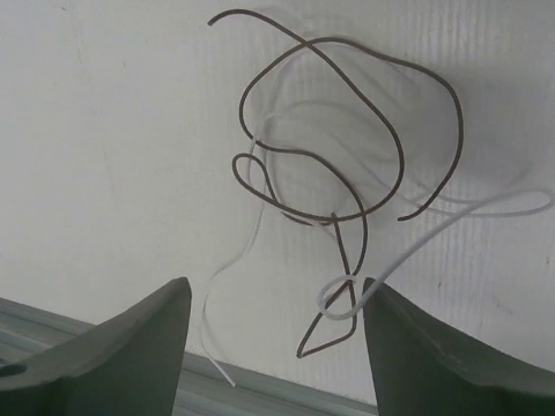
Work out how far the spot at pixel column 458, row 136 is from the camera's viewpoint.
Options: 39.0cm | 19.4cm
19.4cm
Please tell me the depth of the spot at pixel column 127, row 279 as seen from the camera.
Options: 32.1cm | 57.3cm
32.1cm
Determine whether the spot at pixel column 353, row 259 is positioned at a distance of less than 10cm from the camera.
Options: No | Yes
No
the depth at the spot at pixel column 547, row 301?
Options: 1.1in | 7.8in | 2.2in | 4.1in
7.8in
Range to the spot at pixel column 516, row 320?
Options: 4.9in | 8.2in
8.2in
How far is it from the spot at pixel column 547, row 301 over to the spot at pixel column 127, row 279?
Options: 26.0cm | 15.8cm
26.0cm
